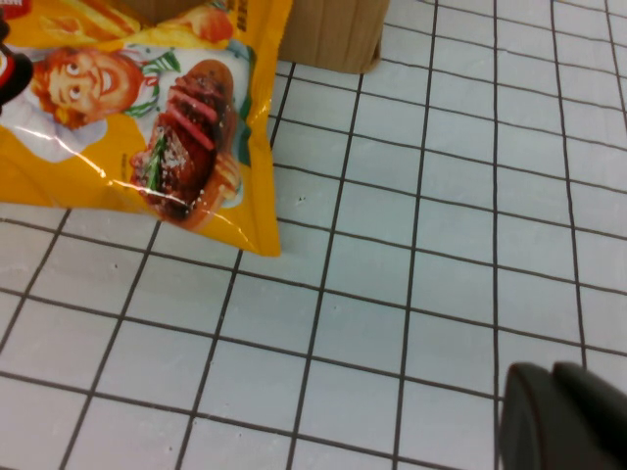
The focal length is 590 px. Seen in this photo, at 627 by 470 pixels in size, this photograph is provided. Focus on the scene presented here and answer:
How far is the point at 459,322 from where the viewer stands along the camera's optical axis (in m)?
0.317

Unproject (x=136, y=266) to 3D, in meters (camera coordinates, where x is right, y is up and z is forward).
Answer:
(-0.091, -0.010, 0.310)

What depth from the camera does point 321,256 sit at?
1.078 feet

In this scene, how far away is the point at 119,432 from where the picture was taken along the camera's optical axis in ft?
0.871

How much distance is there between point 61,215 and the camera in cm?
32.1

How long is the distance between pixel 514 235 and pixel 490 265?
30mm

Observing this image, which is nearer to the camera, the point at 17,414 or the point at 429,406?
the point at 17,414

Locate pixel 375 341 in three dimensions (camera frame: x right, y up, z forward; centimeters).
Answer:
(3.3, -4.8, 30.6)

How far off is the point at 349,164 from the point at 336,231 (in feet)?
0.171

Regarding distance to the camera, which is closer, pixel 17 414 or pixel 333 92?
pixel 17 414

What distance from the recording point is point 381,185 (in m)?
0.362

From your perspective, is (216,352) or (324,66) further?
(324,66)

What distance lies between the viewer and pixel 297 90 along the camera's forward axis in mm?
396

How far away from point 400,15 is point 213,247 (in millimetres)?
252

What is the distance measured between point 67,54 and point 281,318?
161mm

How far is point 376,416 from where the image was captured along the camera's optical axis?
0.933 feet

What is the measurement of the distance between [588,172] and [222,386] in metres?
0.271

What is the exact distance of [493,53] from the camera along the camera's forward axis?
1.459ft

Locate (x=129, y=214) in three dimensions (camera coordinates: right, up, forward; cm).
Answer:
(-10.0, 1.8, 32.7)

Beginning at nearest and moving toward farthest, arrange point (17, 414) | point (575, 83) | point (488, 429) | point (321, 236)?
point (17, 414) < point (488, 429) < point (321, 236) < point (575, 83)

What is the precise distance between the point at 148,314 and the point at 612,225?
279 mm

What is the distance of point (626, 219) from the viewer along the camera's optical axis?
1.220 feet

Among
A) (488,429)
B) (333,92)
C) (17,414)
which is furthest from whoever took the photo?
(333,92)
